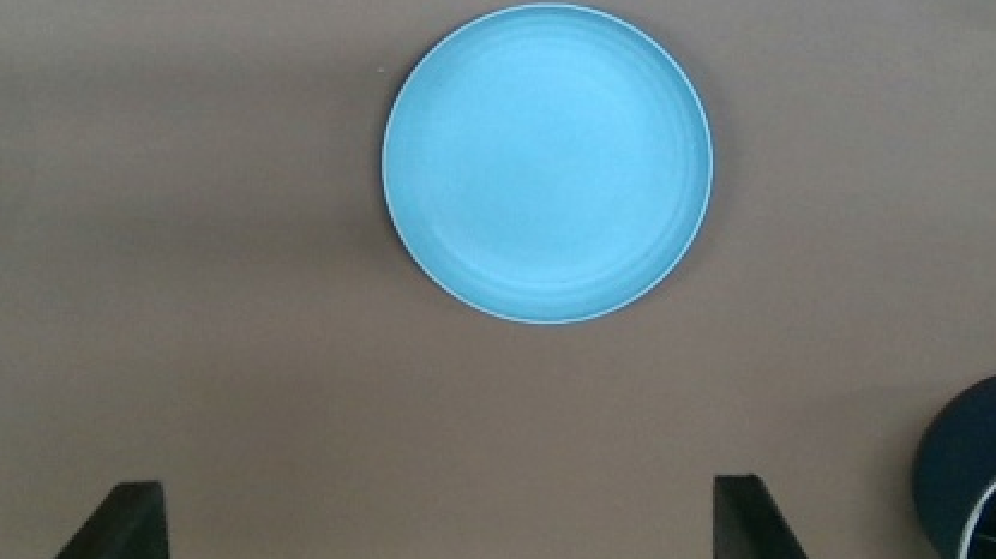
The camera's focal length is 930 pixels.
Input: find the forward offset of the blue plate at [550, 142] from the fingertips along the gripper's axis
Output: About 414 mm.
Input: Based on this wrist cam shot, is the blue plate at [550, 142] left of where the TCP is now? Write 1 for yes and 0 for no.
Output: 0
